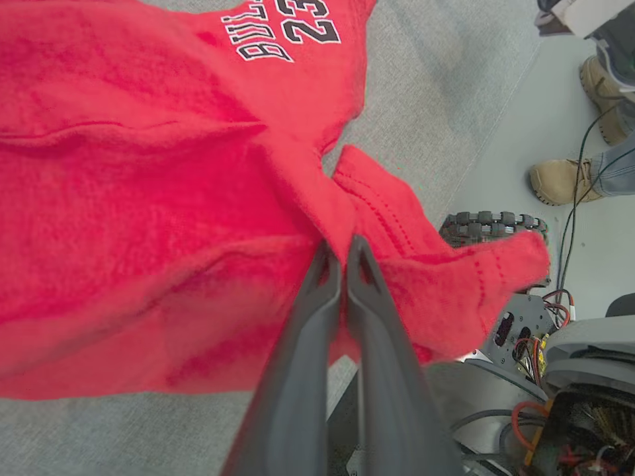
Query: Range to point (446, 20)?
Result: 27.7 centimeters
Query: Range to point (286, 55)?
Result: 19.0 centimeters
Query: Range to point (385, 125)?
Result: 24.1 centimeters
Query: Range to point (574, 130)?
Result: 84.1 centimeters
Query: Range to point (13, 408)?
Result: 15.2 centimeters
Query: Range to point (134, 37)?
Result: 14.8 centimeters
